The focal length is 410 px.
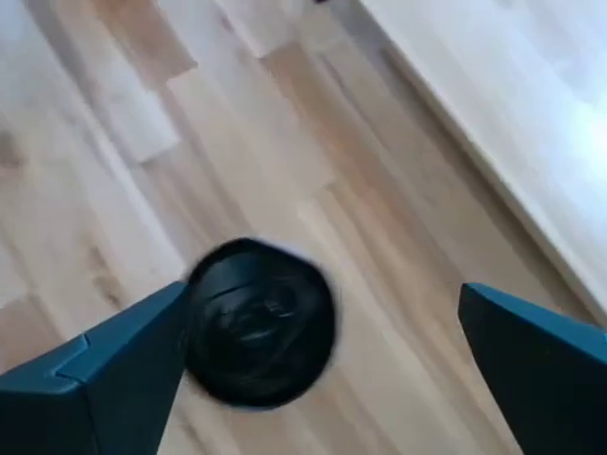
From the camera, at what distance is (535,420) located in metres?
0.079

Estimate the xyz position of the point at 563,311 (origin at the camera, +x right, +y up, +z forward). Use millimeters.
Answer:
(197, -64, 311)

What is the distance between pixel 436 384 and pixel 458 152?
0.180 m

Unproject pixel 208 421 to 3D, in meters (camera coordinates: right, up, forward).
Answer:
(-0.062, -0.127, 0.266)

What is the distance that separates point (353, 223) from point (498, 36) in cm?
17.7

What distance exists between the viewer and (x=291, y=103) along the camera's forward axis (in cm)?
32.6

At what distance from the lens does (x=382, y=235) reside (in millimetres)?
309

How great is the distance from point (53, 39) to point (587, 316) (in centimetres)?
46.3

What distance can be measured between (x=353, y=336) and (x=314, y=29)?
0.822ft

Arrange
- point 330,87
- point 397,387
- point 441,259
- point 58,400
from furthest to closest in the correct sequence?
point 330,87
point 441,259
point 397,387
point 58,400

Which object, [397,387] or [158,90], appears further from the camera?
[158,90]

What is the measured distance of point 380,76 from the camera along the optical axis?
341 mm

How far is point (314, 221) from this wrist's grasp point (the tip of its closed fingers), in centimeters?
19.8

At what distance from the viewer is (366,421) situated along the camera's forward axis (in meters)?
0.277

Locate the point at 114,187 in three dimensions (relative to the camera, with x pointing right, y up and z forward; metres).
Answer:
(-0.137, 0.029, 0.294)

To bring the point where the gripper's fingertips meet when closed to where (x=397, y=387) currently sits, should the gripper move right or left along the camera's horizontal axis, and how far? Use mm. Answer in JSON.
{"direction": "right", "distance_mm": 56}

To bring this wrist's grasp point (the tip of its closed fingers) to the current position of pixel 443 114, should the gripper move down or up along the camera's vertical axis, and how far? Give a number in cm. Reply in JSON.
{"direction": "up", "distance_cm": 9.9}

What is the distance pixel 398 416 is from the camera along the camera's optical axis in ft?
0.918

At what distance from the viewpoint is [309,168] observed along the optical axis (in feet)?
1.033

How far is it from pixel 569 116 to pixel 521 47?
6.3cm

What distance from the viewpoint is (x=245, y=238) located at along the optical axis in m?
0.296

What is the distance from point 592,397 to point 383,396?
0.234 m

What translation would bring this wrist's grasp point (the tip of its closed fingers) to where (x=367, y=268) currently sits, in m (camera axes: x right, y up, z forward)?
(0.038, -0.011, 0.193)

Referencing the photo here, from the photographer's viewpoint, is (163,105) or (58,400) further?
(163,105)

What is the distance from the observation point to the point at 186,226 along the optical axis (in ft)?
0.964

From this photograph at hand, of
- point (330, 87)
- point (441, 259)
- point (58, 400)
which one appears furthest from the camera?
point (330, 87)
